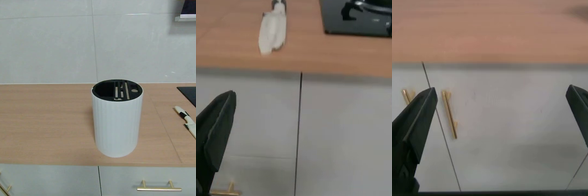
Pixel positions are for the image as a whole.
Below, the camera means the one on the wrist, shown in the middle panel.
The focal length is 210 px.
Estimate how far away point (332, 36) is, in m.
0.332
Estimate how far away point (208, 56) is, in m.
0.285
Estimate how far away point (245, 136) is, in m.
0.415
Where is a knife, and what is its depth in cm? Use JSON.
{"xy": [272, 26], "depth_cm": 30.2}
